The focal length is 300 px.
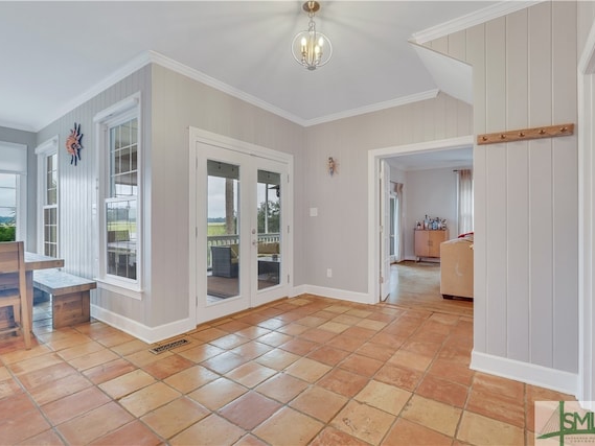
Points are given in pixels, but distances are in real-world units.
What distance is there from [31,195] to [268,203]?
4006 millimetres

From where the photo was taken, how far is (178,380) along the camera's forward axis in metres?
2.16

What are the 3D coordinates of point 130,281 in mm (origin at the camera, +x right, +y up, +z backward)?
(-1686, -591, -3127)

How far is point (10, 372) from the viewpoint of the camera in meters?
2.35

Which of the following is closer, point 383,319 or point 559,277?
point 559,277

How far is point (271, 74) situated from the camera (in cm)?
321

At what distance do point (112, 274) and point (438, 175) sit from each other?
7893 millimetres

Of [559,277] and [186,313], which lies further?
[186,313]

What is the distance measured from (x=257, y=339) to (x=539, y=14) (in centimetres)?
336

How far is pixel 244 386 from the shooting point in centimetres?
208

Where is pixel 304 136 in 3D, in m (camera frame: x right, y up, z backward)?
(0.12, 1.35, -4.70)

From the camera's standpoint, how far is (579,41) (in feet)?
6.09

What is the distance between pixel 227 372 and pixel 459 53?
3.05 meters

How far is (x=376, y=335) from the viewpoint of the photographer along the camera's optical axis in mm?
2939

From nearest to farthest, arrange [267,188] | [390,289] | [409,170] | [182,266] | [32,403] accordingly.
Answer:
[32,403] → [182,266] → [267,188] → [390,289] → [409,170]

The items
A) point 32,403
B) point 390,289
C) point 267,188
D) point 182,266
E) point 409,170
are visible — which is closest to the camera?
point 32,403

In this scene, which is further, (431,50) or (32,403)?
(431,50)

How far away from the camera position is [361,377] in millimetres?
2170

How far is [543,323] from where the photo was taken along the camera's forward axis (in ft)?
6.66

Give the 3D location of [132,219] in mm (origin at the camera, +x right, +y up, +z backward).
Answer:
(-1671, 32, -3136)

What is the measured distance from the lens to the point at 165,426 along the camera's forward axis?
5.54 feet

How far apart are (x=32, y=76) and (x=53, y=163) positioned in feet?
5.93

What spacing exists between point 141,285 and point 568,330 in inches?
134
